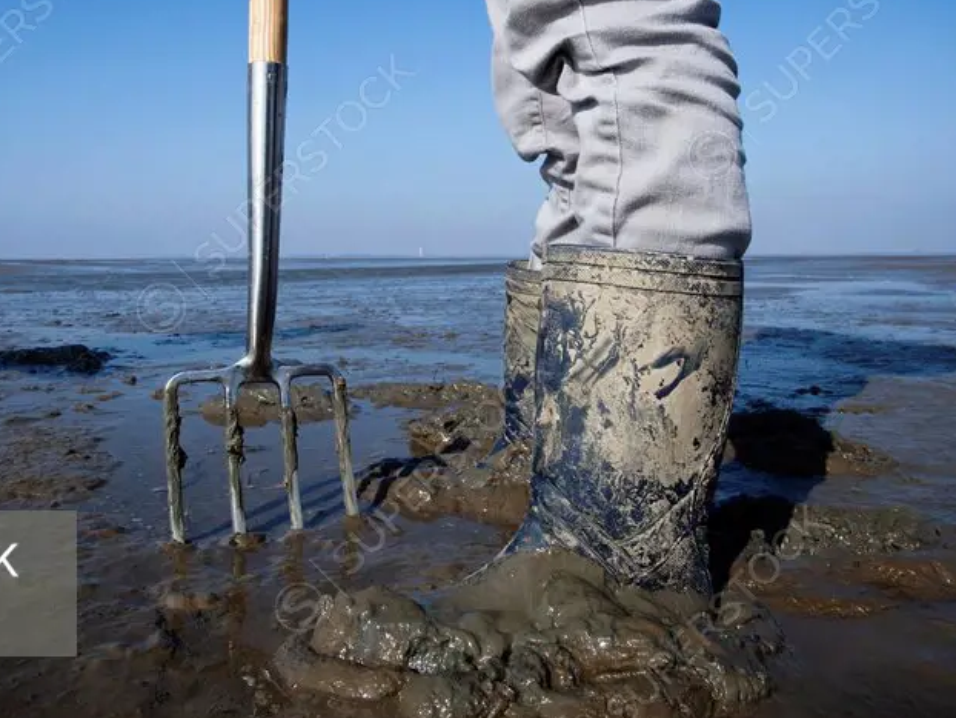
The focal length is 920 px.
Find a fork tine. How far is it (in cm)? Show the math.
Location: (234, 457)
Endpoints: (229, 380), (239, 535)
Size in the image = √((239 - 229)² + (535 - 380)²) = 155 px
True size ≈ 16.9 cm
Distance = focal length · true size / size in the image = 920 · 16.9 / 155 = 100.3 cm
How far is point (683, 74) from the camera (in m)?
0.762
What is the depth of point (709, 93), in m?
0.762
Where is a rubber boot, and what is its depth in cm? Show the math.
Location: (630, 411)
Endpoints: (621, 580), (644, 252)
Size in the image = √((644 - 621)² + (580 - 252)²) = 329 px
True size ≈ 26.1 cm
Distance = focal length · true size / size in the image = 920 · 26.1 / 329 = 73.0 cm
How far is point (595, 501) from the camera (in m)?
0.737
